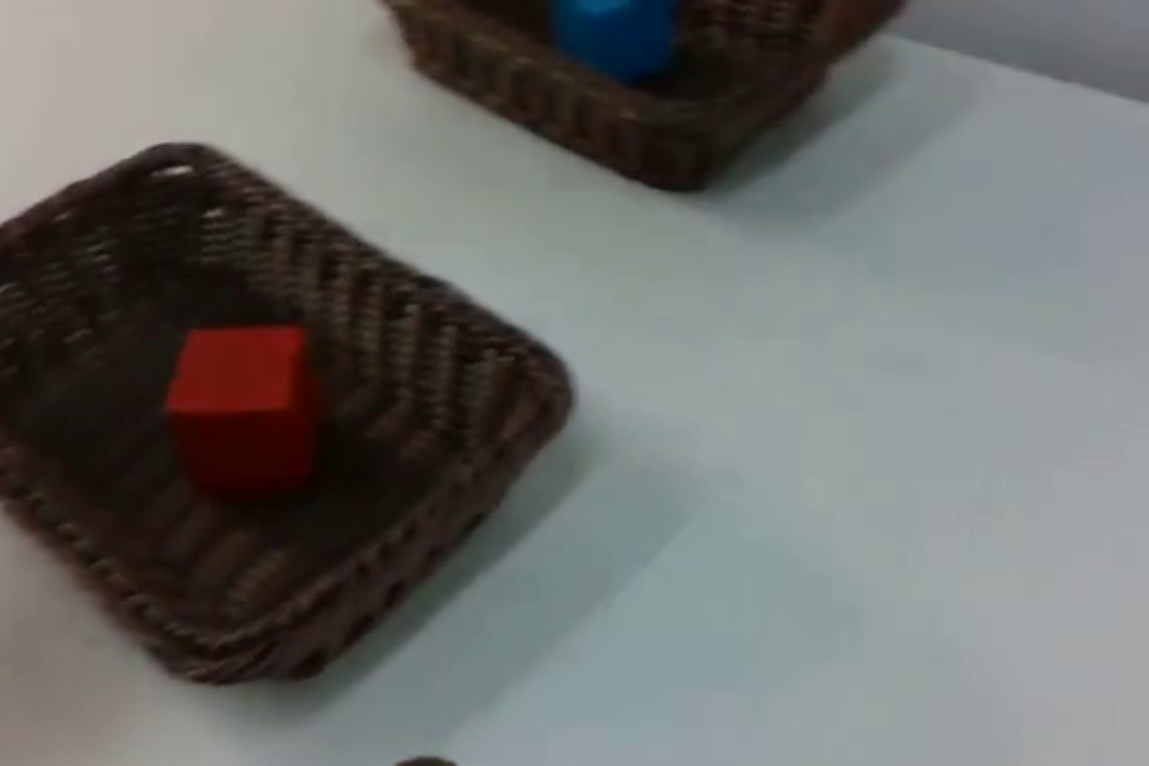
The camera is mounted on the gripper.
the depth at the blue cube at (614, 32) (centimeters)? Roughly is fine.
67cm from the camera.

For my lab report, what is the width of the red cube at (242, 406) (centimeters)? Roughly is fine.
Somewhere near 6cm.

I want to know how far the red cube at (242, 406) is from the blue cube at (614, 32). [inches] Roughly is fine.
About 13in.

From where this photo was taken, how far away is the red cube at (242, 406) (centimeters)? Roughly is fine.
The camera is 48cm from the red cube at (242, 406).

